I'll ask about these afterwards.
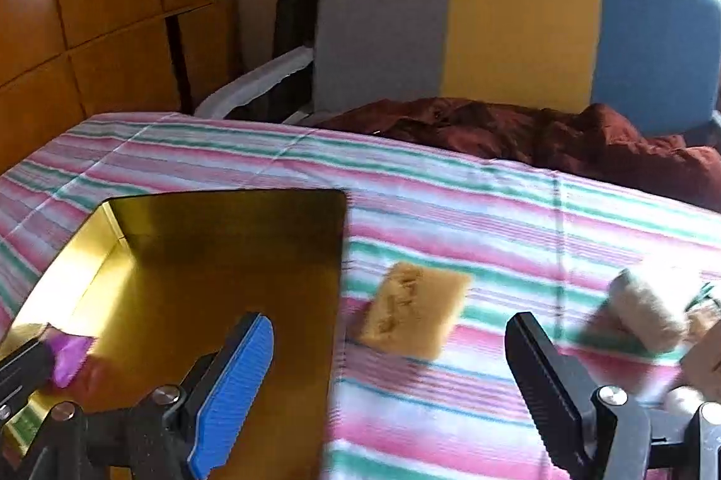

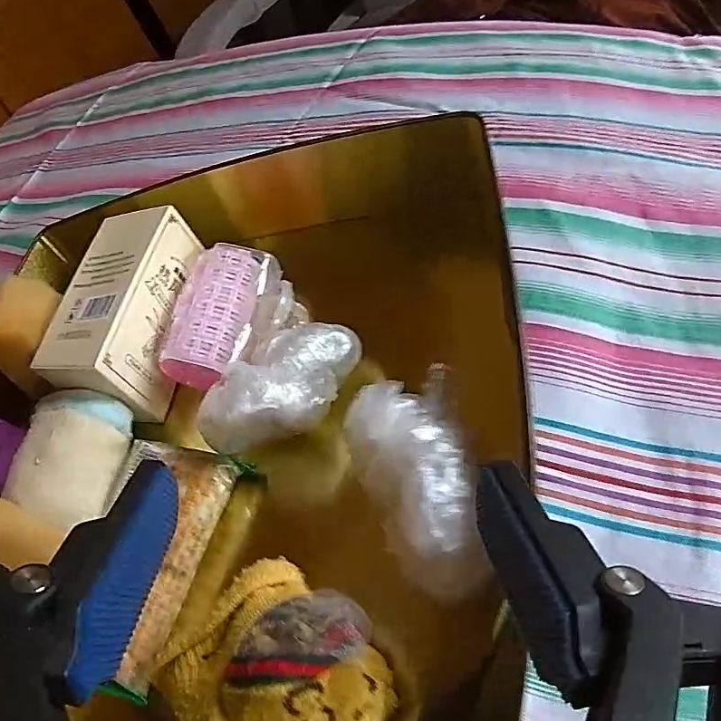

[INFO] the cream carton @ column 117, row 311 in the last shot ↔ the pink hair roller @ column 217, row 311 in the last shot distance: 0.045 meters
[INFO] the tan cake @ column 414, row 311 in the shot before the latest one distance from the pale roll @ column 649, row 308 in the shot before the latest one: 0.179 meters
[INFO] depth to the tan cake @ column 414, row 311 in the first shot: 0.256 meters
